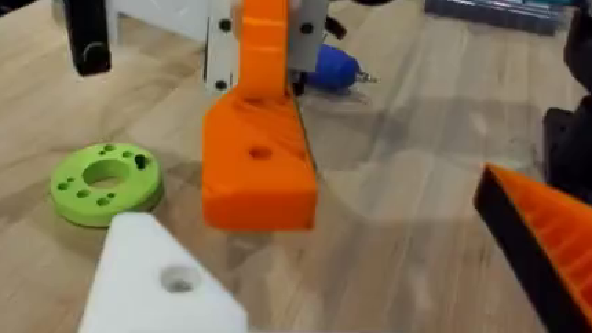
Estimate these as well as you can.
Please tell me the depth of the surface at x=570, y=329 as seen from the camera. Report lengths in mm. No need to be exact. 161
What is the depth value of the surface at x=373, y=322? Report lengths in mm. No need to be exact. 339
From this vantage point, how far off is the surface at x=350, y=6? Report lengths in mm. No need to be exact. 792
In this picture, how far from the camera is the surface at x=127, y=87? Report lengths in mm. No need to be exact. 543
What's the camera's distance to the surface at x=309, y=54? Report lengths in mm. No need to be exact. 300
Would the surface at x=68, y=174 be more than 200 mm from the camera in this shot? Yes
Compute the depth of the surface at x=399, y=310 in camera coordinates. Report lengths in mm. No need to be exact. 349
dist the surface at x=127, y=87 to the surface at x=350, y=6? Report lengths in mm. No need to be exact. 403
